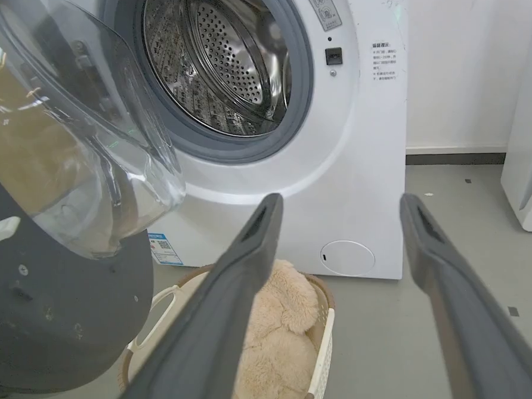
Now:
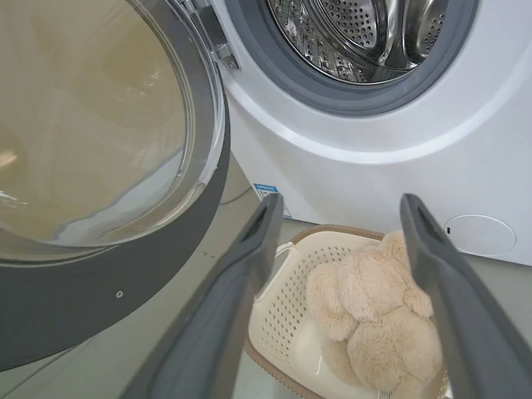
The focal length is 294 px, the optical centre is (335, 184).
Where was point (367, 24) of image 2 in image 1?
[253, 84]
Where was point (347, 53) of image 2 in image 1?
[237, 108]
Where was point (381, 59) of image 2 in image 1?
[268, 114]
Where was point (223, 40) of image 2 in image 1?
[106, 96]
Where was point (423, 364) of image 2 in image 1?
[299, 376]
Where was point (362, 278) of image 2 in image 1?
hidden
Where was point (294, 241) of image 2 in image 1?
[179, 284]
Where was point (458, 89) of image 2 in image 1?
[310, 141]
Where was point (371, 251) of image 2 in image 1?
hidden
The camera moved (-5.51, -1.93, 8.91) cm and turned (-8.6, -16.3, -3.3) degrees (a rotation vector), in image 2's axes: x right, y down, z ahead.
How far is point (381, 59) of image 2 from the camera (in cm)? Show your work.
Same point in image 1: (268, 114)
Lens distortion: small
With the camera's turn undone = (268, 114) rotated by (8.6, 16.3, 3.3) degrees = (357, 66)
Shift in x = 357 - 381 = -24 px
Pixels from centre = 357 - 335 = 22 px
Depth = (focal length × move right - pixels from centre × move ahead) / shift = (294 × (-5.51) - 22 × 8.91) / (-24) = (-1619.94 - 196.02) / (-24) = -1815.96 / (-24) = 75.7 cm
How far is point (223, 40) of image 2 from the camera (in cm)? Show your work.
Same point in image 1: (106, 96)
Lens distortion: too large to triangulate
Estimated depth ≈ 46.6 cm
